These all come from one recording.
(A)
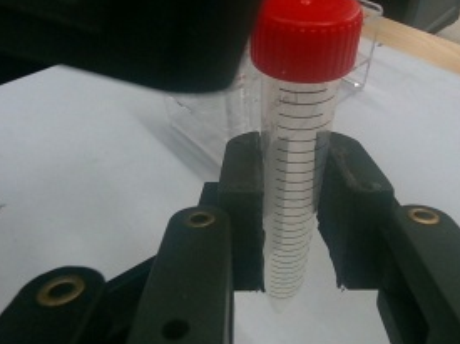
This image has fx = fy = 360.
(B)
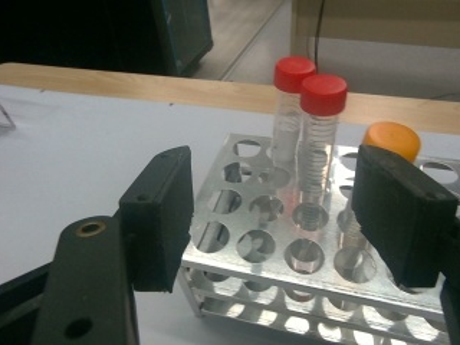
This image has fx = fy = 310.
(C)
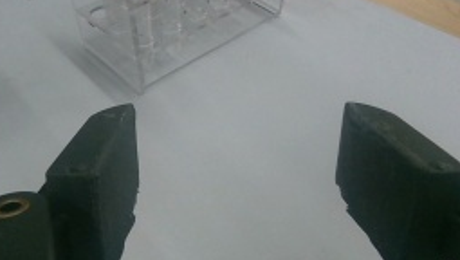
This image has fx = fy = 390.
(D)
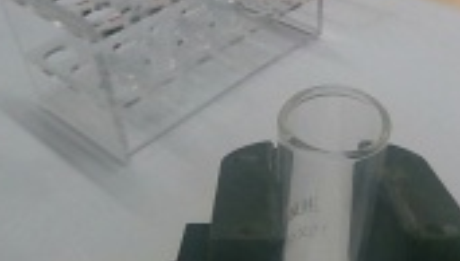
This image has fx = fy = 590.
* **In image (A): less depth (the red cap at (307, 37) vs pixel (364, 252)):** red cap at (307, 37)
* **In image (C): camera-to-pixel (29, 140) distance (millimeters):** 246
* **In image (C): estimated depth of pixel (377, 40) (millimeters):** 336
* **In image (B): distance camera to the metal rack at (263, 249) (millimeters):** 150
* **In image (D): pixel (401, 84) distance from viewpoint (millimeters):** 324
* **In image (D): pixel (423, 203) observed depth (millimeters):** 81
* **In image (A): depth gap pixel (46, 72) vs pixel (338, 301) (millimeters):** 178
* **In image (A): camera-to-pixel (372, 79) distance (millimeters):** 324
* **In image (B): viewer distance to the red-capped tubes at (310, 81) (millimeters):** 140
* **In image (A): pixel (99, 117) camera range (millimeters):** 311
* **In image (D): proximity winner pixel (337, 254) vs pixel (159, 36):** pixel (337, 254)
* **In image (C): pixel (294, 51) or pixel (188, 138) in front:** pixel (188, 138)
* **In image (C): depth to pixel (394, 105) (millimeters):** 282
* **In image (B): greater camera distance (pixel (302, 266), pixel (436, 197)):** pixel (302, 266)
